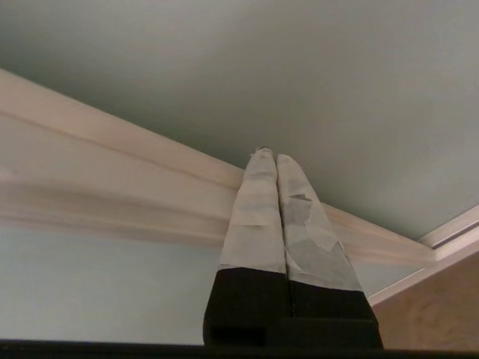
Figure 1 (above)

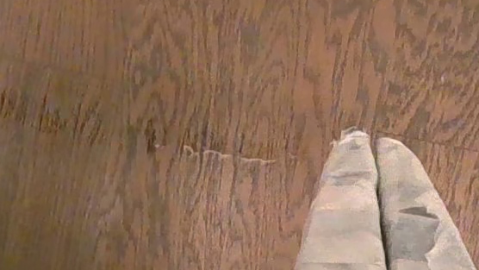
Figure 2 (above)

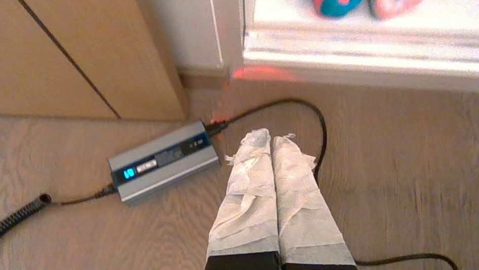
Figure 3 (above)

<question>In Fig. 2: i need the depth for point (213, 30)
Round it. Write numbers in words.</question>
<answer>fifty-nine centimetres</answer>
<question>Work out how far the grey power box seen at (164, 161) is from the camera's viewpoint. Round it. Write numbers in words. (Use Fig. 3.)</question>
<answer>seventy centimetres</answer>
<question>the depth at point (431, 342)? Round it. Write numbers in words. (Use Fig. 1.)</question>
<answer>fifty-six centimetres</answer>
